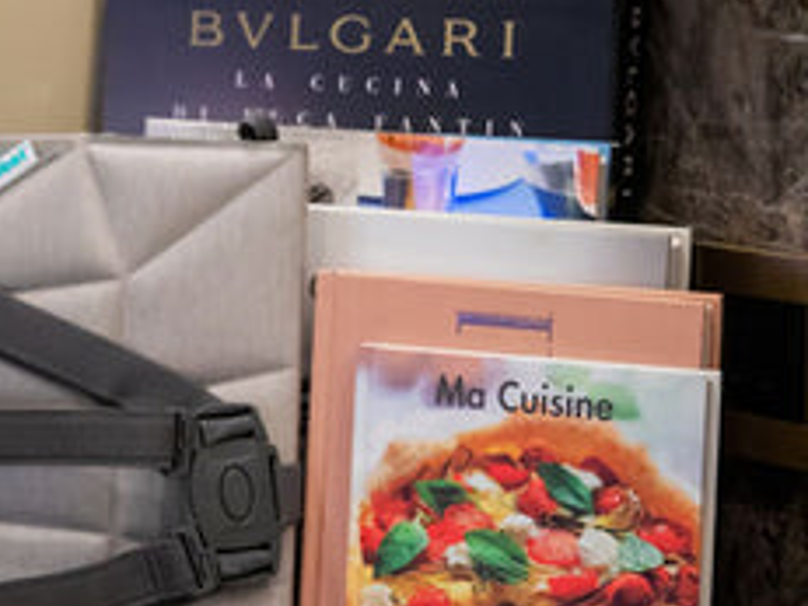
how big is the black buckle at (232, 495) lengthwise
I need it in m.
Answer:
0.08 m
